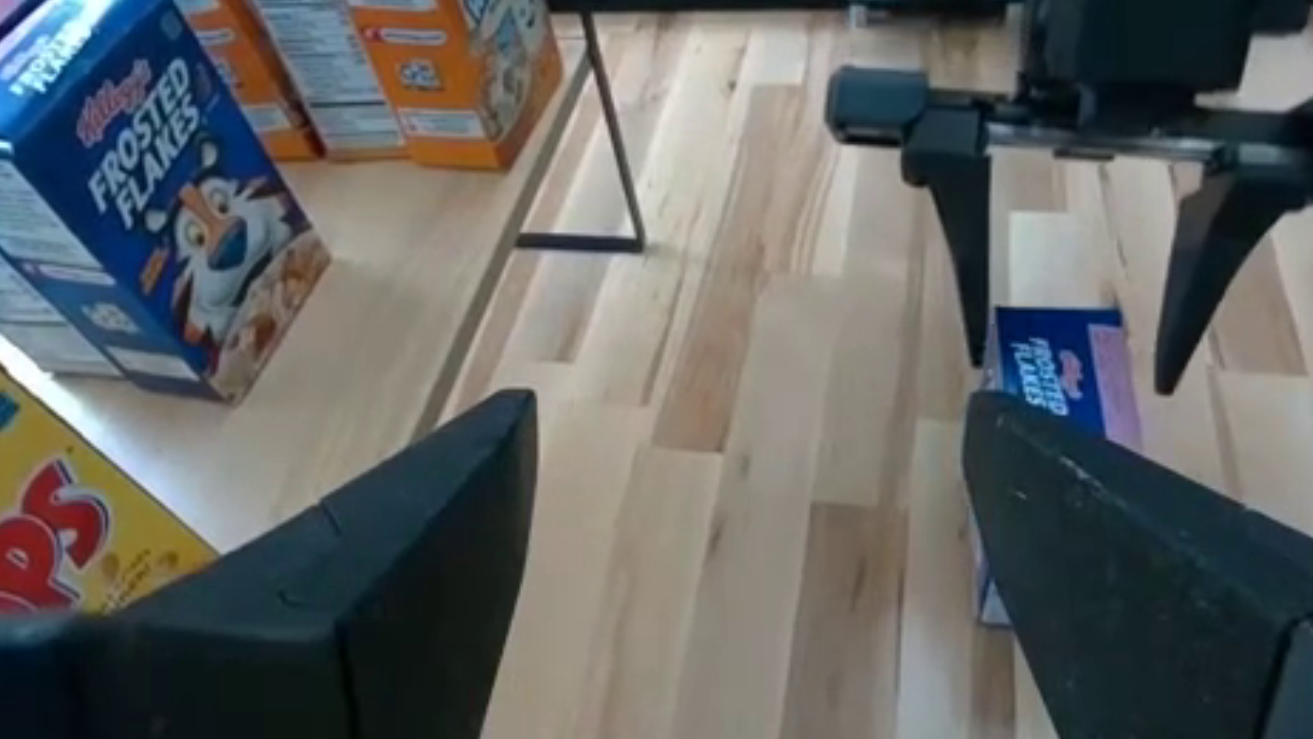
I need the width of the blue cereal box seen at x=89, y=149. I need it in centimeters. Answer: 8.2cm
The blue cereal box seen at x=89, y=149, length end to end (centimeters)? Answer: 12.3cm
